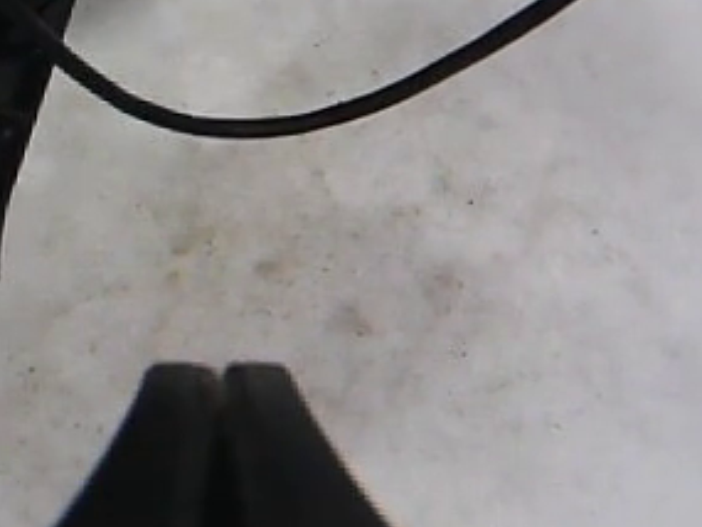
- Next: the surface at (x=11, y=107) or the surface at (x=230, y=232), which is closer to the camera?
= surface at (x=11, y=107)
- Please report the distance between the lens and the surface at (x=323, y=153). (Unit: centimetres) Digits only.
= 38
- Tell me the distance from the camera to the surface at (x=242, y=304). (Unit: centimetres) Digits only.
= 36
